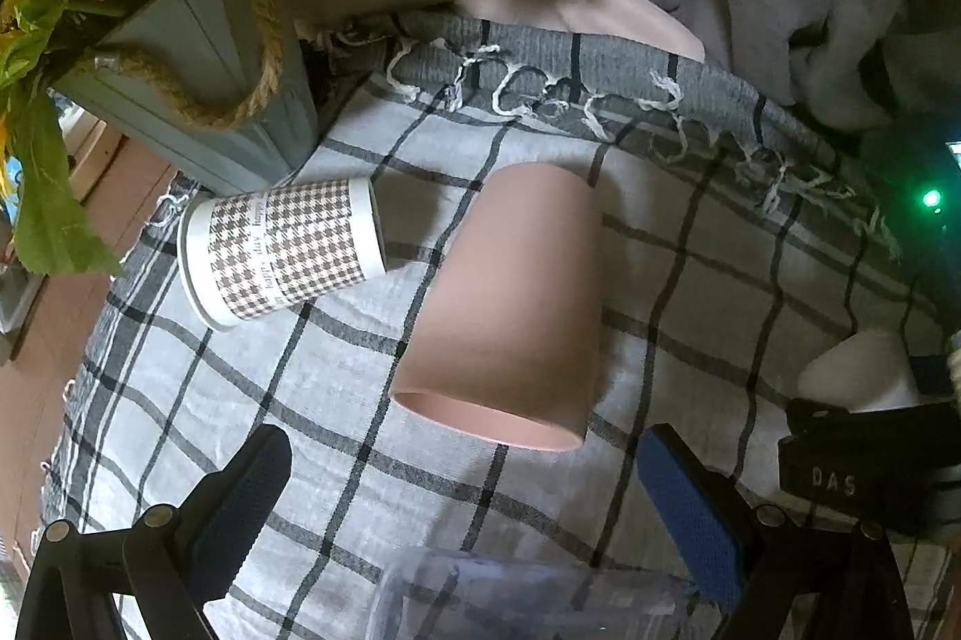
Compared to the checked cloth at pixel (726, 295), does the patterned paper cup at pixel (256, 255) lie to the left or the right in this wrist-camera image?
A. right B. left
B.
With the camera as the reference point, is the tan cup at pixel (501, 360) closer or farther than the checked cloth at pixel (726, 295)?
A. farther B. closer
B.
Which direction, right or left, would a robot push the tan cup at pixel (501, 360) to get it to the patterned paper cup at pixel (256, 255)?
A. left B. right
A.
Is the tan cup at pixel (501, 360) too wide for gripper fingers that max out at 10 cm?
A. No B. Yes
A.
To get the tan cup at pixel (501, 360) to the patterned paper cup at pixel (256, 255), which way does it have to go in the frame: down or up?
A. down B. up
B.
